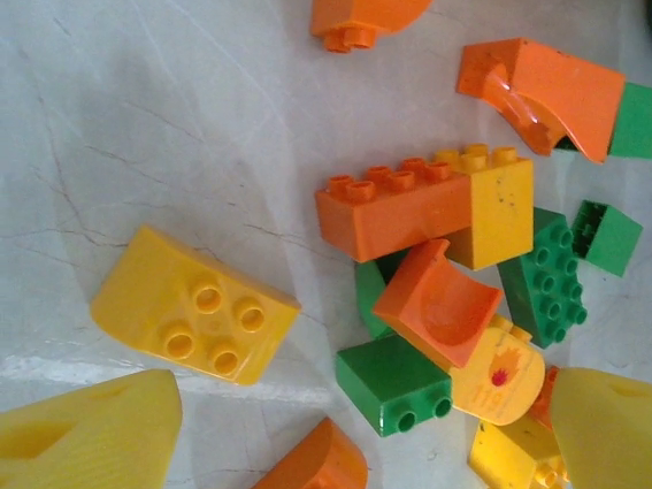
1. What's the spacing between the jaw tips and the green block seen at 543,289?
14.7 centimetres.
2. How far must the fingertips go to be at the green brick seen at 606,235?
19.4 centimetres.
3. Is the yellow block seen at 175,304 at a distance of less than 20 centimetres from the tips of the gripper fingers?
Yes.
